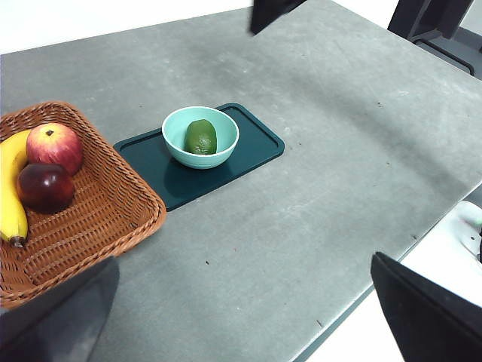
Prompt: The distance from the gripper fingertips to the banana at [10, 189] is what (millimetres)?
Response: 426

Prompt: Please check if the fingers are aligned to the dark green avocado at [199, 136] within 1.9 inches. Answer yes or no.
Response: no

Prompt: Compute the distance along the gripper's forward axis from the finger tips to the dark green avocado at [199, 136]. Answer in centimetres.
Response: 42.6

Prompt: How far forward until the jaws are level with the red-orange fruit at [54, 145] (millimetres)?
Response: 335

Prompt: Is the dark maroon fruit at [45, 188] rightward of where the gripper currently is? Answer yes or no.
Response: no

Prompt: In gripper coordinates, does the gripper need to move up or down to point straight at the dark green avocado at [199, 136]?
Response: down

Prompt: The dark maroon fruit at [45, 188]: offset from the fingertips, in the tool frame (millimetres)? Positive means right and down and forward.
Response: -247, 84, 286

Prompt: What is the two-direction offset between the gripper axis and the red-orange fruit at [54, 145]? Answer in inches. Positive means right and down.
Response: -10.0, 1.7

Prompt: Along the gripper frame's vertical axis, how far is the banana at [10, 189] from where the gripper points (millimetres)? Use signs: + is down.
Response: 89

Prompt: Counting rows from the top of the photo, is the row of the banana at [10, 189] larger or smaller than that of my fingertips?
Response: smaller

